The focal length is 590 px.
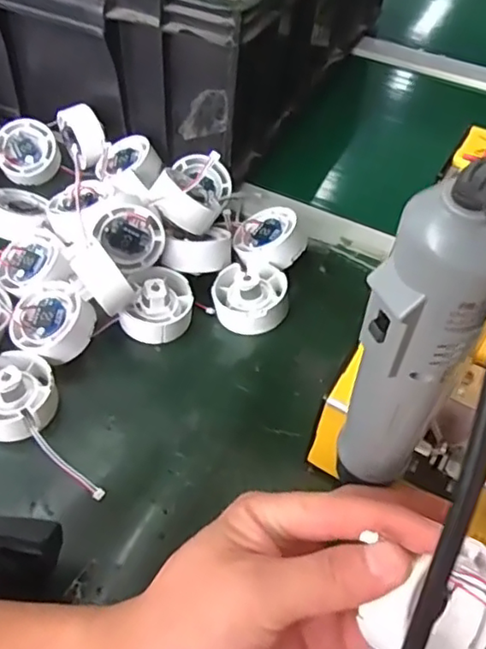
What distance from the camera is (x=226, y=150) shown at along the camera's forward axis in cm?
49.2

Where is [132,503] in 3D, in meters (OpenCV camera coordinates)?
(-0.065, 0.104, 0.347)

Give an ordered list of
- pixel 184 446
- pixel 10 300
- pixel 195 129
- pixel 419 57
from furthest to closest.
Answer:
pixel 419 57 > pixel 195 129 > pixel 10 300 > pixel 184 446

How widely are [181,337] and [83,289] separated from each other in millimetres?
84

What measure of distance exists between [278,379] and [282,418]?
28 mm

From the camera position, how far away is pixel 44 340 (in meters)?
0.386

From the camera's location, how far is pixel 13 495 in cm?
35.3

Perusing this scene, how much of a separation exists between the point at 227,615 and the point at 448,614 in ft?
0.301

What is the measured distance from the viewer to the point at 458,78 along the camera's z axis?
0.691 metres

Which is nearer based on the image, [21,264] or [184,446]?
[184,446]

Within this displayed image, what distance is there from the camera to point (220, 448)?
14.71 inches

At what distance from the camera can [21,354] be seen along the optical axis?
388 mm

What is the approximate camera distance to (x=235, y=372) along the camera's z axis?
410 mm

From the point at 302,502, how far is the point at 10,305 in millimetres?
267

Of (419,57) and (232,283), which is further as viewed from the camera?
(419,57)

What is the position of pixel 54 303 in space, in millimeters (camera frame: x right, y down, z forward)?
(-130, -15, 402)

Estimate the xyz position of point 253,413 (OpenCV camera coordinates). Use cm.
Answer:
(0.7, 5.8, 39.3)

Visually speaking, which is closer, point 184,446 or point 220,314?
point 184,446

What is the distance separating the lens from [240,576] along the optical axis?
0.725ft

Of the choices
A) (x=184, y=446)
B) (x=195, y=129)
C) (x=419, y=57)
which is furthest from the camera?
(x=419, y=57)

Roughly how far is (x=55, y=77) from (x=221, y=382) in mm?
352

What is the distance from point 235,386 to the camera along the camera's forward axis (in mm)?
403

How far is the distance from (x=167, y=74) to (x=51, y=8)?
0.106 meters
